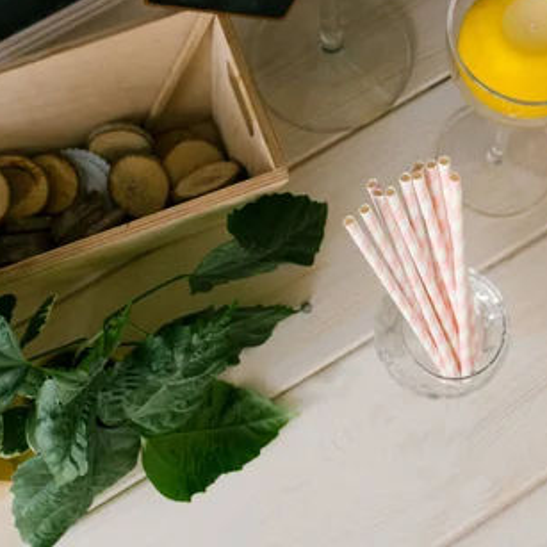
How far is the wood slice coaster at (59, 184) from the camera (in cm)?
91.7
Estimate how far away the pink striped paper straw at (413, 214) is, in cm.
64.8
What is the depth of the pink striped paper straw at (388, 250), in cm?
66.9
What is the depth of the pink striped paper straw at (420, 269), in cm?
70.4
